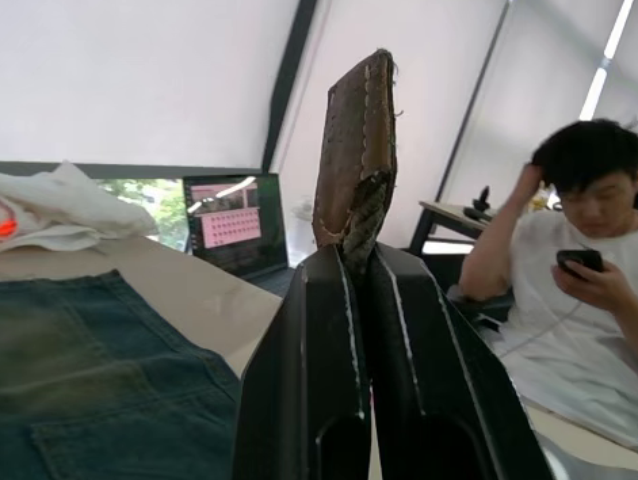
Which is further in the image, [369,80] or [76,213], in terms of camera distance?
[76,213]

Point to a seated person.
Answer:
(581, 298)

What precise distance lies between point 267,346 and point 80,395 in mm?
351

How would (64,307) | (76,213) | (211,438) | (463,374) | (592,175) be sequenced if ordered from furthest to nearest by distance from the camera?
(592,175)
(76,213)
(64,307)
(211,438)
(463,374)

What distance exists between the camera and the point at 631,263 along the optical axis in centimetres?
97.3

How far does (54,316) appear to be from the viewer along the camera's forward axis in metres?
0.46

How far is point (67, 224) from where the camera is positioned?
0.64 metres

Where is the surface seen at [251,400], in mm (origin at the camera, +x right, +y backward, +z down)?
(-8, -66, 20)

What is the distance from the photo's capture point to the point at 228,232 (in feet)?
3.60

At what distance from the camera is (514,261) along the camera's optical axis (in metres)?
1.12

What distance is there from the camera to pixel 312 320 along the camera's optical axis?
0.235 ft

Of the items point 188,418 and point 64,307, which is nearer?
point 188,418

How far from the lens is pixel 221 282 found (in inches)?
26.45

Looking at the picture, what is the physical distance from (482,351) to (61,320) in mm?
460

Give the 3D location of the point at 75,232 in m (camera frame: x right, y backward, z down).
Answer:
(-0.293, -0.633, -0.008)

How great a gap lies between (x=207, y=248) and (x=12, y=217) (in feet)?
1.57

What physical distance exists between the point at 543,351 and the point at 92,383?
898 millimetres

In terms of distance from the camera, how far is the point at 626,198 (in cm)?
96.8
